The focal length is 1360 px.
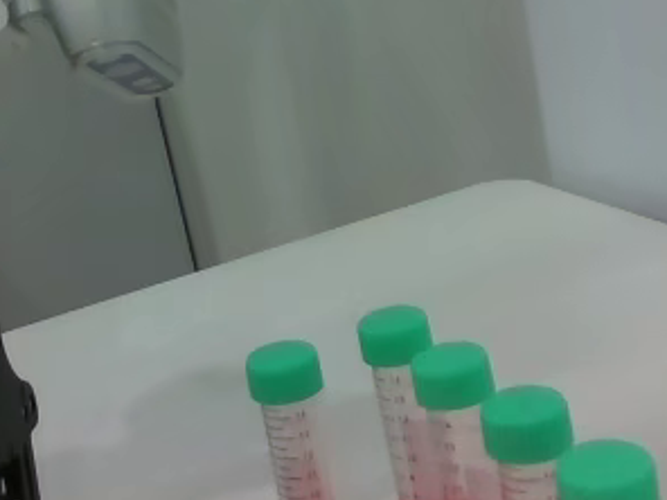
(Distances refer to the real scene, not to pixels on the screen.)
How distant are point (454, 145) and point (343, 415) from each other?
27.82 inches

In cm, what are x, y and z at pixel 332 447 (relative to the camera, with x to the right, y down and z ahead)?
(-0.1, 8.9, 63.0)

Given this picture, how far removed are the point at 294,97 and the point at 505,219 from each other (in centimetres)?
75.1

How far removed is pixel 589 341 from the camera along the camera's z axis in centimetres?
67.9

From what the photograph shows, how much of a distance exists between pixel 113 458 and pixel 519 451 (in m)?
0.36

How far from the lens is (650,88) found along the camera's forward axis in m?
0.79

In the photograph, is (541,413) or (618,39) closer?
(541,413)

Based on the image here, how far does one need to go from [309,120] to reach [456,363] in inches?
47.86

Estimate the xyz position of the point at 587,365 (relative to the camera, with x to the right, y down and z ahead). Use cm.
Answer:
(11.8, 5.3, 65.5)

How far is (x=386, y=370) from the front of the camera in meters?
0.42

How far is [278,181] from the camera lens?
67.97 inches

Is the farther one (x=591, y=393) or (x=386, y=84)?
(x=386, y=84)

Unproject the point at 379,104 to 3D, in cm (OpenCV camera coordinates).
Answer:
(4.9, -15.3, 143.0)

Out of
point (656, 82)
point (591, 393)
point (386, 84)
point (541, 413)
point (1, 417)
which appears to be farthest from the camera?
point (386, 84)

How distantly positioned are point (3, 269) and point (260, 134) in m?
0.51

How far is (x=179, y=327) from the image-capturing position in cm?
82.3

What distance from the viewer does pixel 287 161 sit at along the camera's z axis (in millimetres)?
1684

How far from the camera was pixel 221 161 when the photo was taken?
1.87 meters

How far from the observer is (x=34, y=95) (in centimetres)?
192.9

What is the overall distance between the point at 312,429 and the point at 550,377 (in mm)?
249

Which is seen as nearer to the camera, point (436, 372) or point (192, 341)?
point (436, 372)

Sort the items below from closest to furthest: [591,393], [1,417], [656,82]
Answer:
[1,417] < [591,393] < [656,82]

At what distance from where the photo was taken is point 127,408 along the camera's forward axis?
72.3 centimetres
